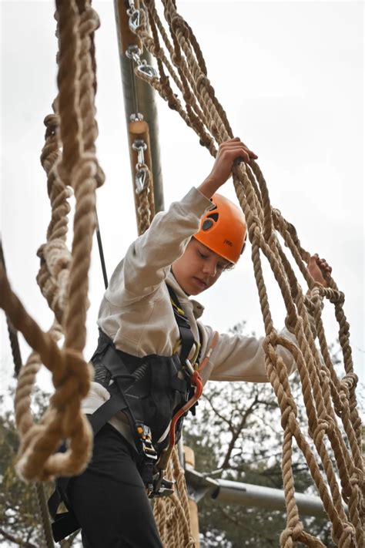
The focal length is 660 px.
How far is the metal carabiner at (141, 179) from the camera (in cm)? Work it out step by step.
Edges: (142, 168), (138, 194)
Actual span ≈ 10.4 cm
Apparent span = √((142 - 138)² + (194 - 168)²) = 26 px
Depth = focal length × actual span / apparent span = 660 × 10.4 / 26 = 264.0 cm
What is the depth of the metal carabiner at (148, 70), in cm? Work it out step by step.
Edges: (140, 61), (157, 77)
Actual span ≈ 8.0 cm
Apparent span = √((157 - 140)² + (77 - 61)²) = 23 px
Depth = focal length × actual span / apparent span = 660 × 8.0 / 23 = 229.6 cm
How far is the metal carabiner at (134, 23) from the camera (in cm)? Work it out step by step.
Edges: (133, 10), (136, 33)
Actual span ≈ 8.1 cm
Apparent span = √((136 - 133)² + (33 - 10)²) = 23 px
Depth = focal length × actual span / apparent span = 660 × 8.1 / 23 = 232.4 cm
